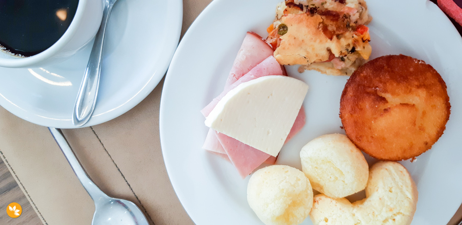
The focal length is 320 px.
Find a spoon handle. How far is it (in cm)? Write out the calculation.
Location: (76, 165)
Edges: (51, 127), (99, 198)
Span in the image = √((99 − 51)² + (198 − 127)²) = 86 px
Actual span ≈ 6.3 cm
Depth = focal length × actual span / span in the image = 320 × 6.3 / 86 = 23.4 cm
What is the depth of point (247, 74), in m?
0.217
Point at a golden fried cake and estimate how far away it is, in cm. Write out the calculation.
Location: (394, 107)
Edges: (342, 119), (447, 95)
Span in the image = √((447 − 342)² + (119 − 95)²) = 108 px
Actual span ≈ 6.8 cm
Depth = focal length × actual span / span in the image = 320 × 6.8 / 108 = 20.1 cm
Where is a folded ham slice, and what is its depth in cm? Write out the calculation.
Location: (238, 76)
Edges: (239, 173), (257, 34)
Span in the image = √((257 − 239)² + (173 − 34)²) = 140 px
Actual span ≈ 9.6 cm
Depth = focal length × actual span / span in the image = 320 × 9.6 / 140 = 21.9 cm
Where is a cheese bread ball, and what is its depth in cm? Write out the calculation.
Location: (334, 165)
Edges: (305, 145), (364, 187)
Span in the image = √((364 − 305)² + (187 − 145)²) = 72 px
Actual span ≈ 4.7 cm
Depth = focal length × actual span / span in the image = 320 × 4.7 / 72 = 20.9 cm
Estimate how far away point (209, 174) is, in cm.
22.9
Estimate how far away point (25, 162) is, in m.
0.242
